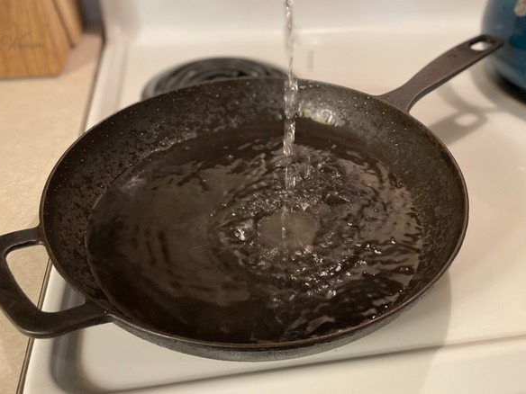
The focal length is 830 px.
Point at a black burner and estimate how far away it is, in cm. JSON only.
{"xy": [207, 74], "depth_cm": 78.0}
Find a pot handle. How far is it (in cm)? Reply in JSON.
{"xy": [19, 298], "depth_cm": 49.1}
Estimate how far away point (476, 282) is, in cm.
59.1
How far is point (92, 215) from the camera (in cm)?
62.4
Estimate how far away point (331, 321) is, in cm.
54.7
